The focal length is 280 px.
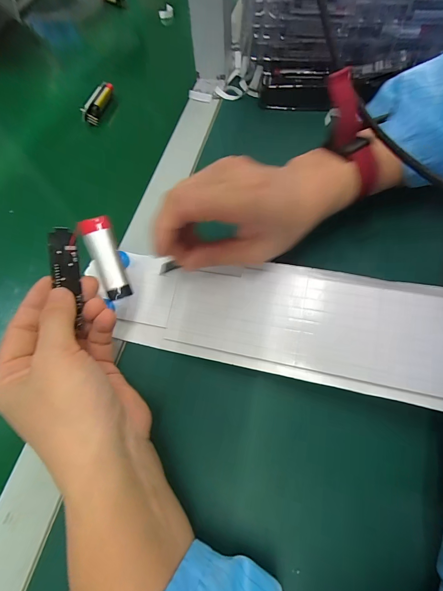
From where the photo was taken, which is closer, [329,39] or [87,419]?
[87,419]

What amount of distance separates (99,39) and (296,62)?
0.779m

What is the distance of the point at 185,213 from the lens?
15.7 centimetres

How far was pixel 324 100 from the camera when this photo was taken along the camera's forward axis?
1.086ft

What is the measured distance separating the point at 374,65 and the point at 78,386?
0.435 m

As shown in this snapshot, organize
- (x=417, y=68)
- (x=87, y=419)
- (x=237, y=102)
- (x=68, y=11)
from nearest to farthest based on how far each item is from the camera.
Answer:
1. (x=87, y=419)
2. (x=417, y=68)
3. (x=237, y=102)
4. (x=68, y=11)

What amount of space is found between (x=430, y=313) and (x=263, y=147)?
0.295 meters

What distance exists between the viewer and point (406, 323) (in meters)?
0.190

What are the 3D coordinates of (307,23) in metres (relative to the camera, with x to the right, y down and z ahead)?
(0.088, -0.278, 0.291)

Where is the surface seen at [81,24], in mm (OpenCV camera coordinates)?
(-368, -713, 748)

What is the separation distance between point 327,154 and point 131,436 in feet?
0.744

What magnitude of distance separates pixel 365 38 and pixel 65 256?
1.225 feet

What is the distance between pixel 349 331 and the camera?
0.642 feet

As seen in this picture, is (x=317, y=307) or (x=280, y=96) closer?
(x=317, y=307)

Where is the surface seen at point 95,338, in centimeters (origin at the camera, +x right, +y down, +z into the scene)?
(-8.5, 2.9, 19.3)

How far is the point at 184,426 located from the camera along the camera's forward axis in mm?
202

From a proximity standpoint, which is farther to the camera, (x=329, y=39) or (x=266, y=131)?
(x=266, y=131)

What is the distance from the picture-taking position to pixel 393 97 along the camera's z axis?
211mm

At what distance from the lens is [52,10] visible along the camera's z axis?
0.627 m

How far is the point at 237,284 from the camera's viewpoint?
217 millimetres

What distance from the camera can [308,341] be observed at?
20.0cm

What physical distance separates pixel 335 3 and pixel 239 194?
280 mm

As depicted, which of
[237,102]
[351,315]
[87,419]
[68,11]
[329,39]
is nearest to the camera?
[87,419]
